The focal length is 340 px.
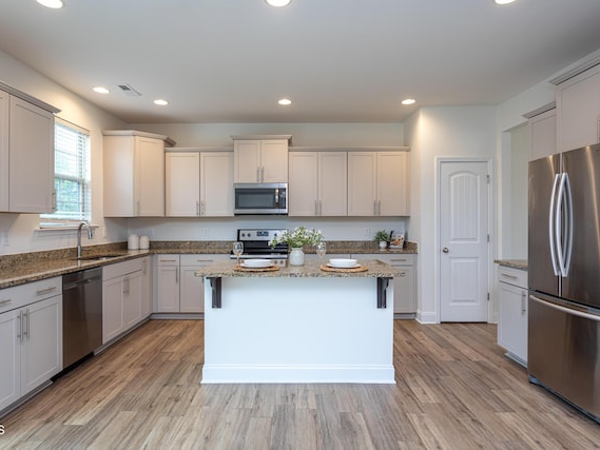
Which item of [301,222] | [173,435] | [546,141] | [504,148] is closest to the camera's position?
[173,435]

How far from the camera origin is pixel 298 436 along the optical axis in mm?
2003

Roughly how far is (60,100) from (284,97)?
2290 millimetres

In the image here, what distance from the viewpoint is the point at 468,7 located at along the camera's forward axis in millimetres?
2203

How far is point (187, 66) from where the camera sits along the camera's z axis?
3093mm

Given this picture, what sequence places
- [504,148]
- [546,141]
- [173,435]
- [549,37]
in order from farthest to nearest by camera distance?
1. [504,148]
2. [546,141]
3. [549,37]
4. [173,435]

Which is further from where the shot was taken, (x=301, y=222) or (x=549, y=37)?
(x=301, y=222)

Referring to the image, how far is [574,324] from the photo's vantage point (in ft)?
7.14

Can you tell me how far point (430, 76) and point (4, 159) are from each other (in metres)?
3.61

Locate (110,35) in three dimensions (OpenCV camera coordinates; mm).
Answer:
(-1411, -1413, 2571)

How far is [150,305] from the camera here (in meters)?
4.41

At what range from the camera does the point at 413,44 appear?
2673mm

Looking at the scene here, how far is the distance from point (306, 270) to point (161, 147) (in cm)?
312

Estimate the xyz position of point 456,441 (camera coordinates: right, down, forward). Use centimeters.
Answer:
(90, 125, 194)

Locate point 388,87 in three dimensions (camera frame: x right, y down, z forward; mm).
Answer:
(931, -1437, 3551)

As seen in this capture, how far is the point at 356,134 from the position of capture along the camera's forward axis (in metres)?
4.92

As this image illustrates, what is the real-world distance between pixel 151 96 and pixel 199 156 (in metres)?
1.04

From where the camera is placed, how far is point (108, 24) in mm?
2435

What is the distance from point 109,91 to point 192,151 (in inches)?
48.6

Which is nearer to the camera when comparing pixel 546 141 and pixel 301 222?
pixel 546 141

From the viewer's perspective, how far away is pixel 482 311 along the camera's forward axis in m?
4.16

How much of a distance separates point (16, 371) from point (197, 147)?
3.38m
